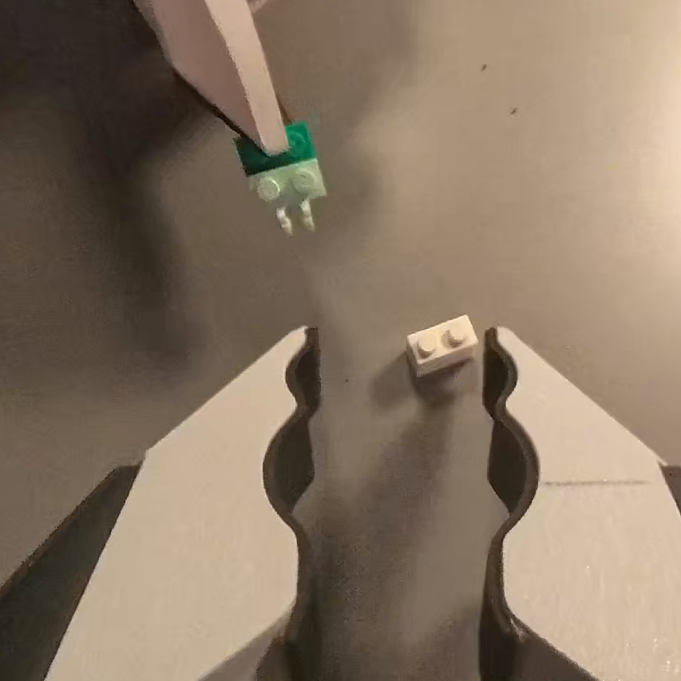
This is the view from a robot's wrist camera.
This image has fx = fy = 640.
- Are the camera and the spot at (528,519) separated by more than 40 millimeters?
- Yes
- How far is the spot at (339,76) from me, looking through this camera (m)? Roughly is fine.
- 0.20 meters
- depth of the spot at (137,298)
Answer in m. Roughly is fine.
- 0.18 meters
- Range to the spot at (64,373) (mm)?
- 169 millimeters
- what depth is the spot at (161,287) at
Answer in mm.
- 176 millimeters
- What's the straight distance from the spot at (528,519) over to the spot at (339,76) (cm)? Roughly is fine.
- 16 centimeters
